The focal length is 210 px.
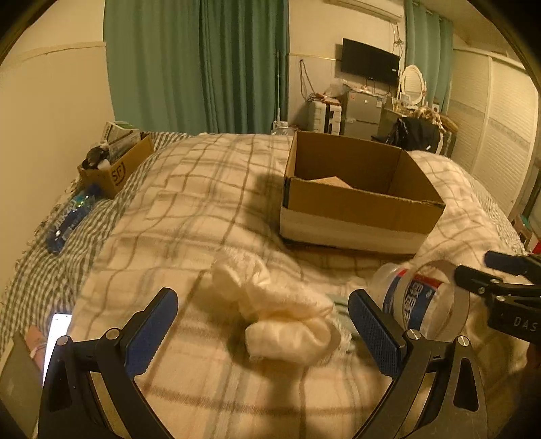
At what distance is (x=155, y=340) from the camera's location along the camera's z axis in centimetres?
7.4

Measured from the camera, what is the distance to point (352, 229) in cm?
23.2

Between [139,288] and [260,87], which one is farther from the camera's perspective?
[260,87]

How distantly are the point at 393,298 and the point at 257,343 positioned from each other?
0.135 meters

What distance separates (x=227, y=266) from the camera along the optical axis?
0.385 feet

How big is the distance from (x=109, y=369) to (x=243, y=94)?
2.415 m

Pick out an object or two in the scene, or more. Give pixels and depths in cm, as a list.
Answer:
- bed [209,189]: 29.6 cm
- white cloth [280,314]: 10.8 cm

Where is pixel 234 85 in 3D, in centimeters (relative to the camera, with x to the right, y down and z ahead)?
(-30.2, -157.9, 183.5)

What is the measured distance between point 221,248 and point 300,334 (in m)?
0.123

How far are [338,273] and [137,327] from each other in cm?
24.3

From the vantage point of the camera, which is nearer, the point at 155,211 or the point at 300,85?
the point at 155,211

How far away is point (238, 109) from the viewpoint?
2025 millimetres

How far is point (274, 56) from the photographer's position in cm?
161.5

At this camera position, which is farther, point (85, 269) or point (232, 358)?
point (85, 269)

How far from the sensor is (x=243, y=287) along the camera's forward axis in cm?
11.0

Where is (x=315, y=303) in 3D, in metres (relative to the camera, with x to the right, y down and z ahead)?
(0.029, 0.040, 0.108)

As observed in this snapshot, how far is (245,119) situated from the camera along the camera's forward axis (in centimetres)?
209.6

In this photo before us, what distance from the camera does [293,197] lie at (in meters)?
0.223
